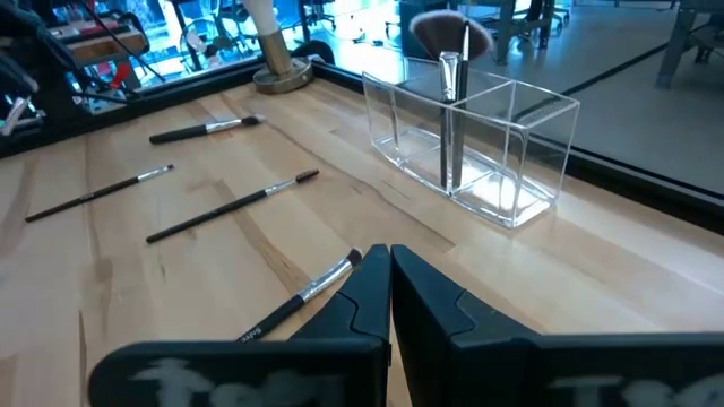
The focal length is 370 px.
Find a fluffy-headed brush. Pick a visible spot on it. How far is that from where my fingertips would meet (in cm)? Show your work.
Where the fingertips would meet: at (395, 263), depth ≈ 10.9 cm
Fluffy-headed brush: at (436, 26), depth ≈ 30.7 cm
Ahead = object depth − fingertip depth = 30.7 − 10.9 = 19.8 cm
Right of the fingertips ≈ 5.3 cm
Down from the fingertips ≈ -16.4 cm
Total distance = √(ahead² + right² + down²) = √(19.8² + 5.3² + (-16.4)²) = 26.3 cm
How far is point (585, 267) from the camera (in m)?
0.226
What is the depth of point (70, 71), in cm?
51.6
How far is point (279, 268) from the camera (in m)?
0.259
